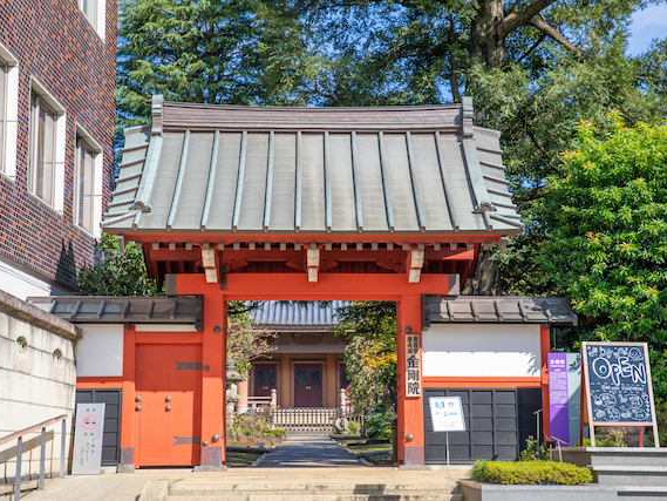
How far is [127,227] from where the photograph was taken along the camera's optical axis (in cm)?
985

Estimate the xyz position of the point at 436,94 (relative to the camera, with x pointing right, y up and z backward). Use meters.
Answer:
(2.53, 3.83, -17.12)

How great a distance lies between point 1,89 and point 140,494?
264 inches

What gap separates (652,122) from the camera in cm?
1409

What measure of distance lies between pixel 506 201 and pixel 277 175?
3.73m

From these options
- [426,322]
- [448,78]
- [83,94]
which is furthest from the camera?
[448,78]

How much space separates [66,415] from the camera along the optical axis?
32.4ft

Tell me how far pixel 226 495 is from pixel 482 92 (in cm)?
1015

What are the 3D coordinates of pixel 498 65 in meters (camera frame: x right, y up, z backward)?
(3.98, 4.46, -16.79)

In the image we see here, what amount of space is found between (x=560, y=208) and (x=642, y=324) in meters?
2.66

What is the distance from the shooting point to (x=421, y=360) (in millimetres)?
11387

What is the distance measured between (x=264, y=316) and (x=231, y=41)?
1165cm

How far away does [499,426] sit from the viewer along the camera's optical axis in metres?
11.3

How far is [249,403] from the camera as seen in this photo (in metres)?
29.8

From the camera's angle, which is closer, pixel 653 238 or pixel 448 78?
pixel 653 238

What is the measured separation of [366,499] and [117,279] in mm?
7257

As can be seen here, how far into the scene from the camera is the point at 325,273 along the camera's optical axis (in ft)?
37.8

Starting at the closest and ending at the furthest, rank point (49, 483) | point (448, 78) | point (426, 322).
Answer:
1. point (49, 483)
2. point (426, 322)
3. point (448, 78)

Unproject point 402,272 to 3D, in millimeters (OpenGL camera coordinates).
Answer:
(1152, -371, -11612)

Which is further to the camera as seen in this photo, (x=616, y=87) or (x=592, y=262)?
(x=616, y=87)

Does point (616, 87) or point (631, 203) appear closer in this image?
point (631, 203)

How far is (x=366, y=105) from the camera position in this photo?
1700 cm

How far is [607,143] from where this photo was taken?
12.4 m
